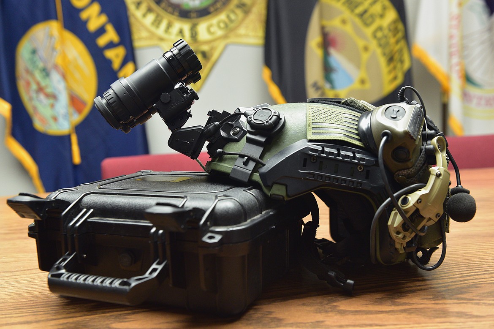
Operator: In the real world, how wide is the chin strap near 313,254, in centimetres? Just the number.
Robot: 2.2
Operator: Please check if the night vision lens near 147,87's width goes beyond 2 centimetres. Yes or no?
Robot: yes
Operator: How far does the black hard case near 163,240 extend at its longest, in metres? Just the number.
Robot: 0.261
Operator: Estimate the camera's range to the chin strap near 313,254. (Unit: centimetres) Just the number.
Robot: 63.9
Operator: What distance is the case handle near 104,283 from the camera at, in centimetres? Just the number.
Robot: 53.3
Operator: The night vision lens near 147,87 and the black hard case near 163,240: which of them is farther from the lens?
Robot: night vision lens
